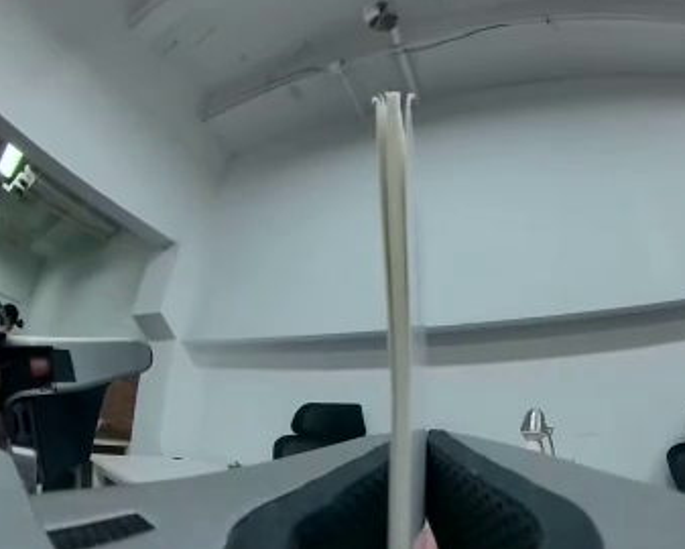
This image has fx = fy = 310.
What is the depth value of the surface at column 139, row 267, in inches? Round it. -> about 103 in
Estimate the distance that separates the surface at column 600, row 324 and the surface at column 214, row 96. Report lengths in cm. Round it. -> about 317 cm
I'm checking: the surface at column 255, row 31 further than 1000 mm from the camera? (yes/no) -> yes
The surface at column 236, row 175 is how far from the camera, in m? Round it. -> about 2.62 m
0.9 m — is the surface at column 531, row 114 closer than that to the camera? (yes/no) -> no
